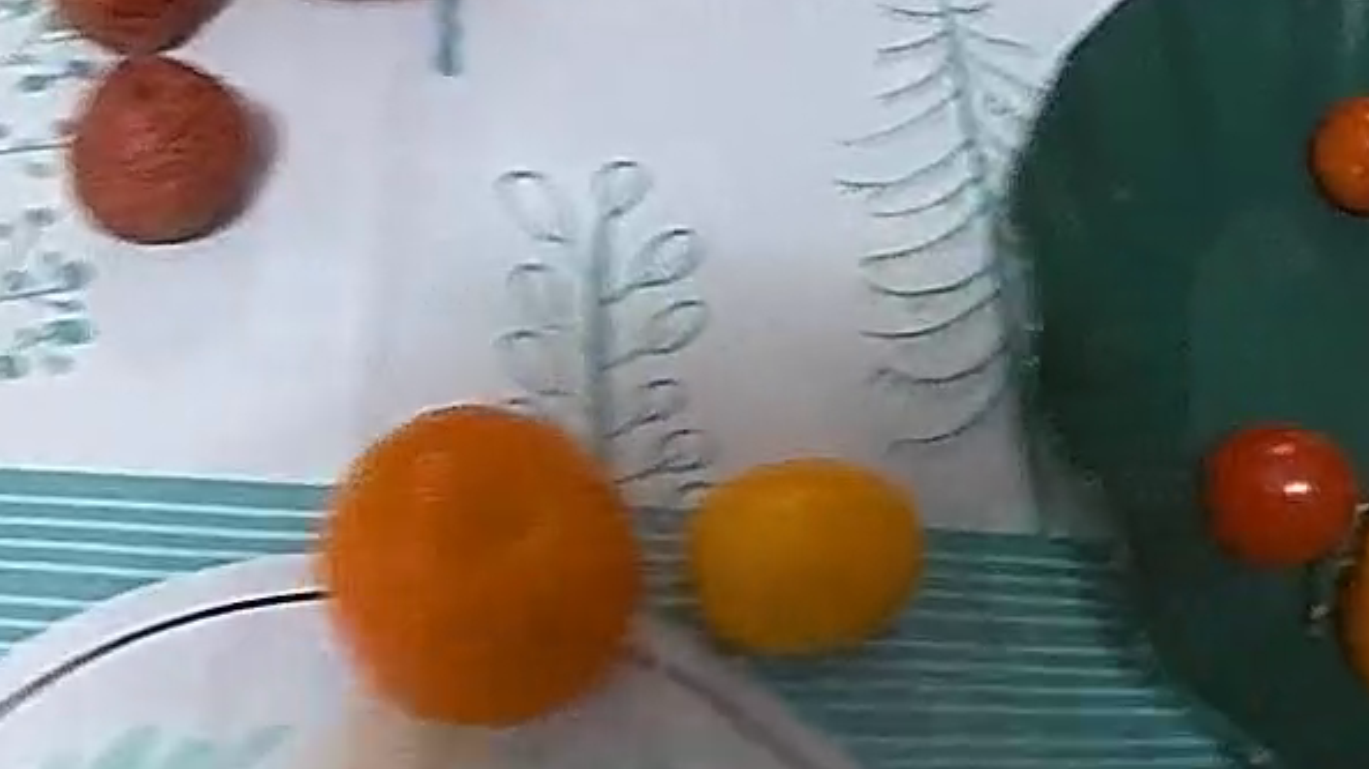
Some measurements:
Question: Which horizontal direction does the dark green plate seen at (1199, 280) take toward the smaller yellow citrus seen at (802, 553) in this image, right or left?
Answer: left

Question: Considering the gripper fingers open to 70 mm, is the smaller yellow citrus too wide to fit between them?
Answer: no

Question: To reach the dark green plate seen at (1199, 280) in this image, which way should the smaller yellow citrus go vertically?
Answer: up

